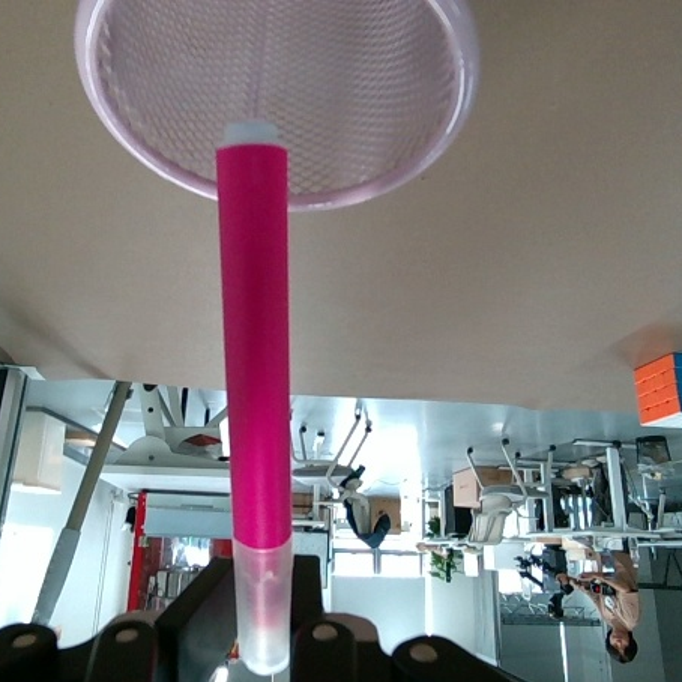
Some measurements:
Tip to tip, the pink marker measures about 13.3 cm.
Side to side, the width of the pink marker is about 1.4 cm.
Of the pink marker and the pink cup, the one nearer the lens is the pink marker.
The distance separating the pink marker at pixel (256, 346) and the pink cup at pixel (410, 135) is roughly 7.3 cm.
